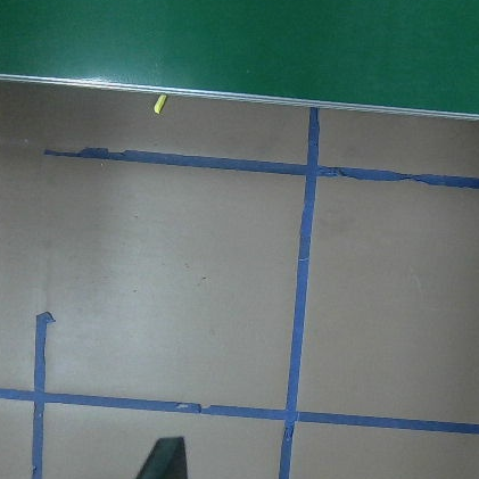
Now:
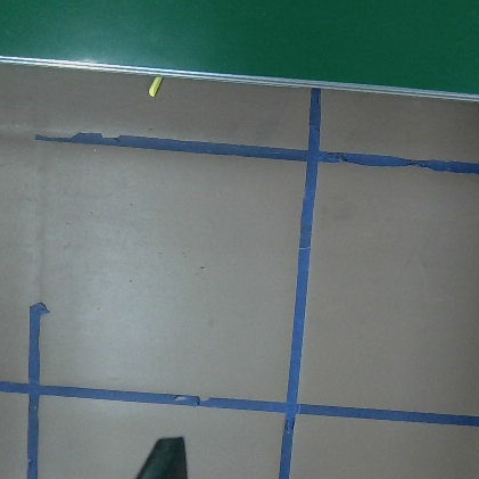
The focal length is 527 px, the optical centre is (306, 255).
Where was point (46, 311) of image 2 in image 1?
[52, 320]
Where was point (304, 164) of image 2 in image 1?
[303, 178]
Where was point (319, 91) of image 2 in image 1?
[317, 109]
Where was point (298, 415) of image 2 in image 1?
[297, 423]
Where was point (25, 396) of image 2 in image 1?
[30, 404]
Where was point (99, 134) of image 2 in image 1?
[106, 149]
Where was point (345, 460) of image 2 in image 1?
[343, 467]
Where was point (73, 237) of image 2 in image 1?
[79, 248]
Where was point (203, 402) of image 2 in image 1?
[204, 409]
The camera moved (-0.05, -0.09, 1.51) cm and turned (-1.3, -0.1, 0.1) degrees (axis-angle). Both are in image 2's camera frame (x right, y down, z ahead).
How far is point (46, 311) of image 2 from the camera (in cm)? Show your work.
In image 1: (52, 320)
Lens distortion: small
Without the rotation = (52, 320) rotated by (1.3, 0.1, -0.1) degrees = (54, 308)
Shift in x = 54 - 46 = 8 px, too small to triangulate
Estimated depth ≈ 49.7 cm
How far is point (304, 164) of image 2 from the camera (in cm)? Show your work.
In image 1: (303, 178)
Lens distortion: small
Without the rotation = (303, 178) rotated by (1.3, 0.1, -0.1) degrees = (304, 166)
Shift in y = 166 - 164 = 2 px, too small to triangulate
Estimated depth ≈ 48.2 cm
